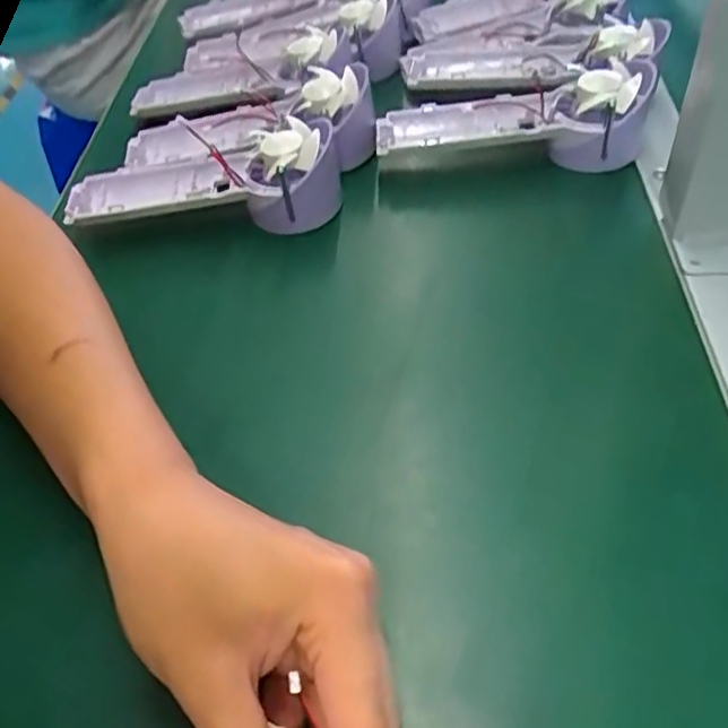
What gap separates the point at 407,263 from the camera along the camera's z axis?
0.55m

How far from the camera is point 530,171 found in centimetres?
45.5

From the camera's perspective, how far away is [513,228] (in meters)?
0.50

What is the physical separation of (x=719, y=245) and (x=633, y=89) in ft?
0.34

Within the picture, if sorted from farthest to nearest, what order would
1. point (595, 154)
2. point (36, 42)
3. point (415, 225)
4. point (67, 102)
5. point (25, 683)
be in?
point (67, 102), point (36, 42), point (415, 225), point (595, 154), point (25, 683)

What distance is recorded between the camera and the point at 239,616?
219 mm

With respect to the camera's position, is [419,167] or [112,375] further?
[419,167]

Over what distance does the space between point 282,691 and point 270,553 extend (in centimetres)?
6.2

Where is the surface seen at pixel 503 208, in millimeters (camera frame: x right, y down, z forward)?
(97, -108, 487)

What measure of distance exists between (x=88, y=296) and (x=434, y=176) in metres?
0.25

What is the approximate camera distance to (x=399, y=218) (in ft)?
1.70

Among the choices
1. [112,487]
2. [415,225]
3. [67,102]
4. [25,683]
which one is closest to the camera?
[112,487]

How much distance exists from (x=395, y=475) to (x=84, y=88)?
0.70 metres

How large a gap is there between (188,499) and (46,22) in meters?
0.87

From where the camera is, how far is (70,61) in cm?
88.3

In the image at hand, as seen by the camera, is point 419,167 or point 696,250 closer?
point 696,250

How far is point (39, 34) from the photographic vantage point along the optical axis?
892 mm

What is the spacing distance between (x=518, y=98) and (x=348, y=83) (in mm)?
108

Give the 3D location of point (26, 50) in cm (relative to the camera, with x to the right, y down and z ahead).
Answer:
(-44.3, -41.1, 91.6)

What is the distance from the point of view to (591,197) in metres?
0.44

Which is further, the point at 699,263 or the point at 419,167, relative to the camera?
the point at 419,167

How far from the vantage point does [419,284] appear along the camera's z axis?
1.875 feet

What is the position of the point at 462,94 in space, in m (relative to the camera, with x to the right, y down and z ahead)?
(0.066, -0.179, 0.463)
